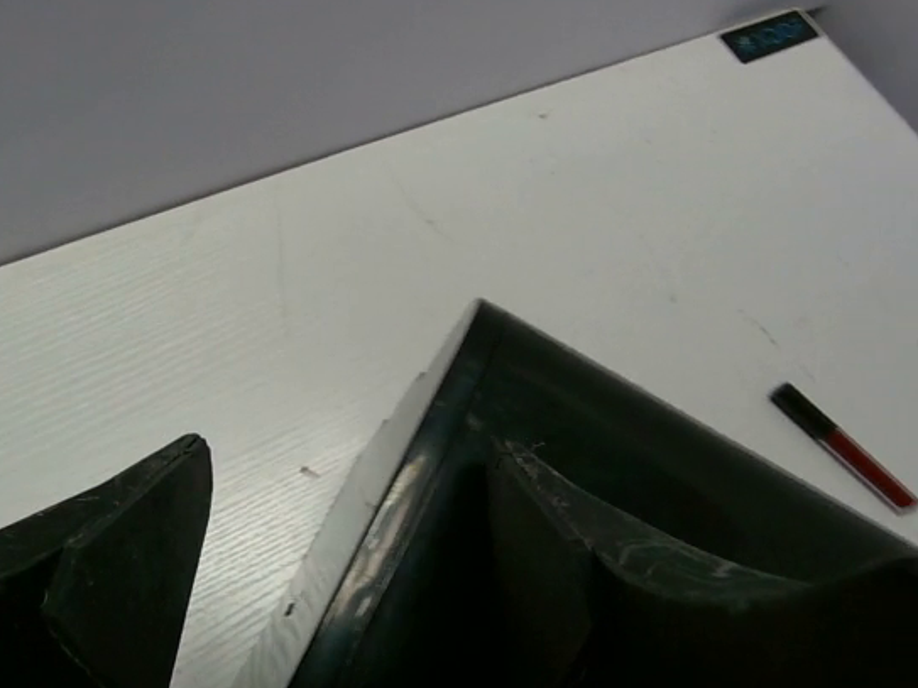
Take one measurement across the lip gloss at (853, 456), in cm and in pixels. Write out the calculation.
True size ≈ 10.4 cm
Edge pixels: (777, 389), (911, 508)
Size in the image = sqrt((911 - 777)^2 + (508 - 389)^2) = 179 px
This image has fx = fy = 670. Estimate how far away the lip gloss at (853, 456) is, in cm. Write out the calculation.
Distance = focal length * true size / size in the image = 670 * 10.4 / 179 = 38.9 cm
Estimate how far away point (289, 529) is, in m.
0.322
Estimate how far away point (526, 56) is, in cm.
43.3
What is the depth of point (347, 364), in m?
0.361
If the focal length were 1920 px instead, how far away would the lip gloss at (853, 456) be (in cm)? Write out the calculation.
Distance = focal length * true size / size in the image = 1920 * 10.4 / 179 = 111.6 cm
